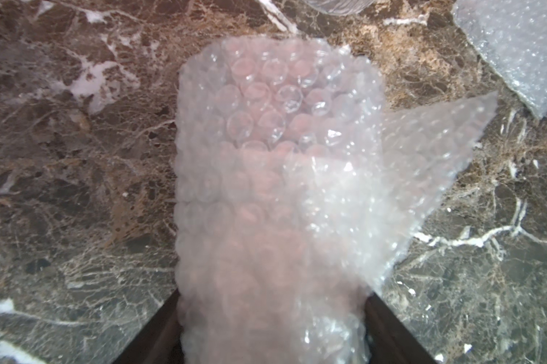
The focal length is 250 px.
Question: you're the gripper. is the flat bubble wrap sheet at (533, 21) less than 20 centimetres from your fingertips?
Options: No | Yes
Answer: No

